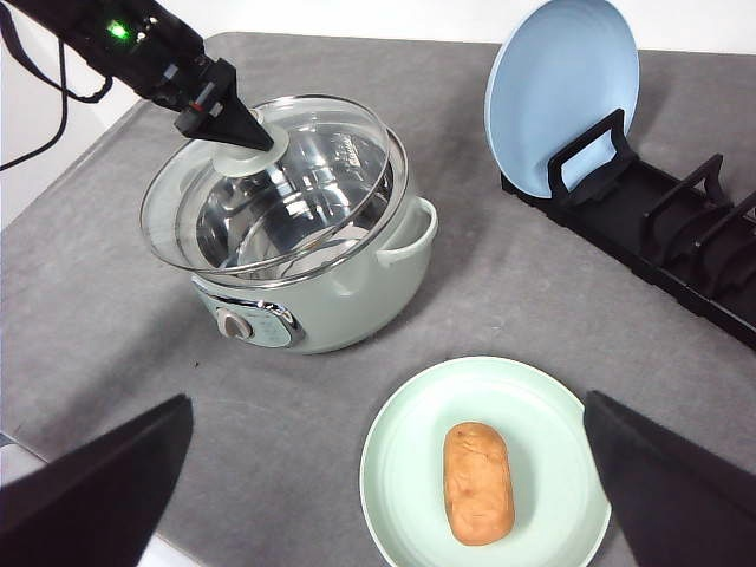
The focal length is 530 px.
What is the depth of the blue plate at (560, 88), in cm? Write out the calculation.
Real span ≈ 19.1 cm
Edge pixels: (490, 148), (628, 29)
Apparent span = sqrt((628 - 490)^2 + (148 - 29)^2) = 182 px
Distance = focal length * real span / apparent span = 530 * 19.1 / 182 = 55.6 cm
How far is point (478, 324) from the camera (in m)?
0.540
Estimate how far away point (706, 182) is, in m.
0.514
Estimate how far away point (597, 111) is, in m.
0.591
